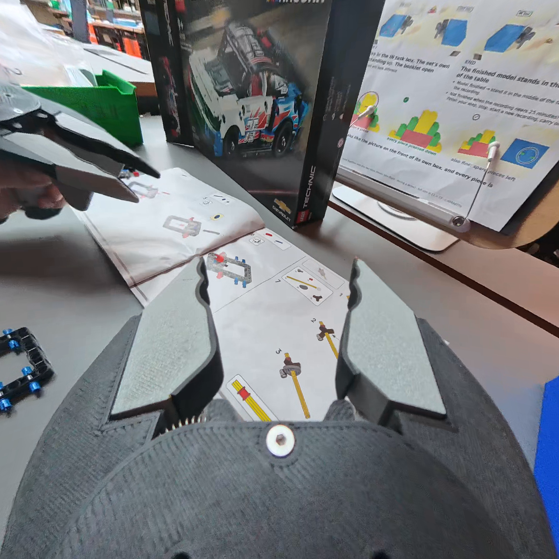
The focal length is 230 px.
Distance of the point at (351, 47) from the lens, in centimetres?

Roughly 23.0 centimetres.

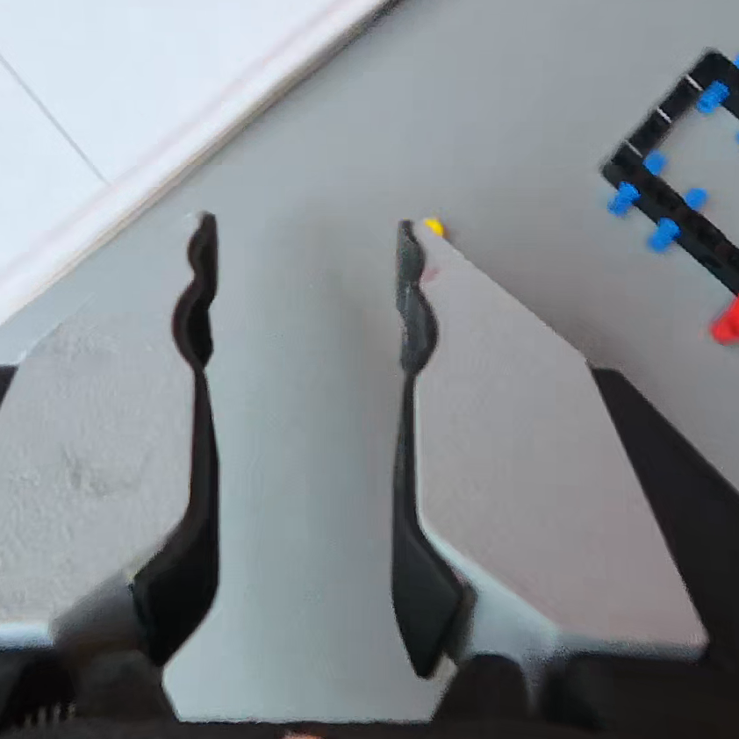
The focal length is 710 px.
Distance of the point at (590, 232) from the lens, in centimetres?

Roughly 22.2 centimetres.

